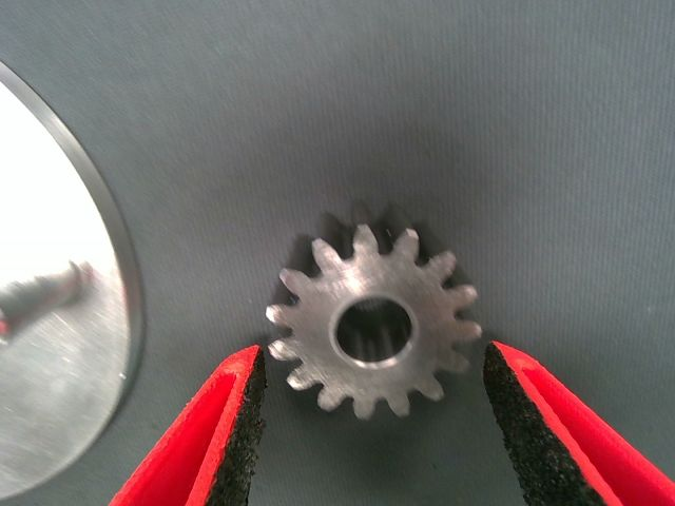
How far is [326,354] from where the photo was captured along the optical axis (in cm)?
8.0

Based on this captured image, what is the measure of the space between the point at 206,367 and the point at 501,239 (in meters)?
0.082

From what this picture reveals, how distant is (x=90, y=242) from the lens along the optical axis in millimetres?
89

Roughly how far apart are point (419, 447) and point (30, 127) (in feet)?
0.405

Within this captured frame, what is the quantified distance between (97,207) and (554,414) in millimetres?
98

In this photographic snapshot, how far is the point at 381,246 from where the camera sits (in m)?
0.091

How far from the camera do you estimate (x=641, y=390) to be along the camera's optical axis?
4.36 inches

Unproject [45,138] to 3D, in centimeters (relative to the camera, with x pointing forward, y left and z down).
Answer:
(8.2, 6.0, -2.5)

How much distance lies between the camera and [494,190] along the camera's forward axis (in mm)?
93

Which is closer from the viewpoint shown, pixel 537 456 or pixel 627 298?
pixel 537 456

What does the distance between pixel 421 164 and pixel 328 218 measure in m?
0.024

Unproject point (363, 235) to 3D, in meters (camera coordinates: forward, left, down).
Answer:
(0.074, -0.004, -0.004)

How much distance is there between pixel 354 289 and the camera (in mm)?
75

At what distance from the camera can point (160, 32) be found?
82 millimetres

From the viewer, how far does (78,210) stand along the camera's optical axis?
0.285 feet

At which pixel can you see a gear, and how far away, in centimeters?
(371, 322), 8.4 centimeters

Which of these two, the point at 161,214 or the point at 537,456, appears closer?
the point at 537,456
